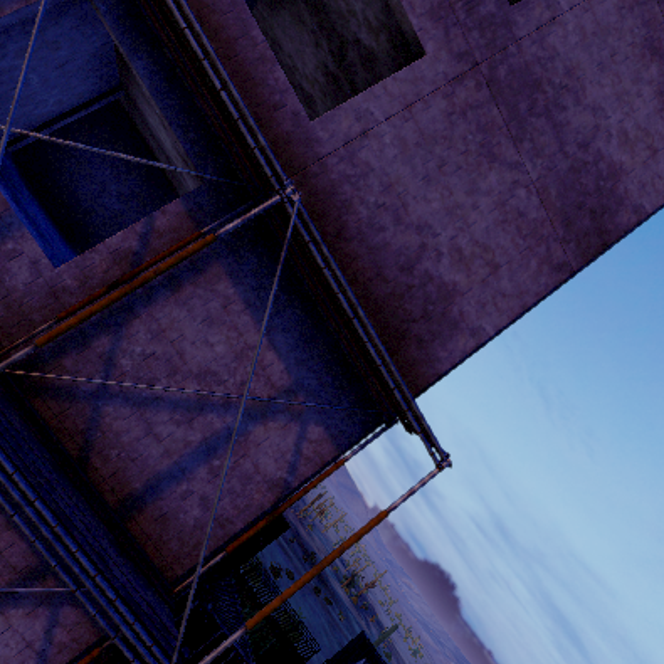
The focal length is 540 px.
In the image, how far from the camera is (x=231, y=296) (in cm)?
761

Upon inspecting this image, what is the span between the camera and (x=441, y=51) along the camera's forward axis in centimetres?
792

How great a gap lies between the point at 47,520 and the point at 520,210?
791cm

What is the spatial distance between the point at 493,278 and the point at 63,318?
6.53 m

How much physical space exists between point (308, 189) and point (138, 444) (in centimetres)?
427

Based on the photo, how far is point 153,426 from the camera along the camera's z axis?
7.62 meters

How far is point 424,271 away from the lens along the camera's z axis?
856 cm

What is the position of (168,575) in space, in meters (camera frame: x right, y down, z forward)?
(-2.30, 3.35, 8.13)

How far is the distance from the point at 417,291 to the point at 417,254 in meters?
0.59

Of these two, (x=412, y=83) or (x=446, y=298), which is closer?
(x=412, y=83)

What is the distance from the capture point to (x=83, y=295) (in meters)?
6.95

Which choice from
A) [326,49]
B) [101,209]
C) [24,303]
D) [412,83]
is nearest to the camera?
[24,303]

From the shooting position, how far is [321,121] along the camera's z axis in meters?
7.52

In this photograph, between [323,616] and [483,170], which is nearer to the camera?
[483,170]

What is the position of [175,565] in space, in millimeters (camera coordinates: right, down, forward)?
(-2215, 3222, 8140)

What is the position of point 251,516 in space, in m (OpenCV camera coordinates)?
(-1.19, 2.64, 8.38)

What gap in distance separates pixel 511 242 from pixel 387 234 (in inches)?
91.3

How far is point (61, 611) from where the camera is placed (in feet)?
25.3

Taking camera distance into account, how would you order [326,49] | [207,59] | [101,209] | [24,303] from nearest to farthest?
1. [207,59]
2. [24,303]
3. [326,49]
4. [101,209]

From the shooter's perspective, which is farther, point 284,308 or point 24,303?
point 284,308

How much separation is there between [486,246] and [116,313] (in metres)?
5.82

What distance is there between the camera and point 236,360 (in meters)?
7.83

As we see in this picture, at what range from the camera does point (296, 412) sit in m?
8.30
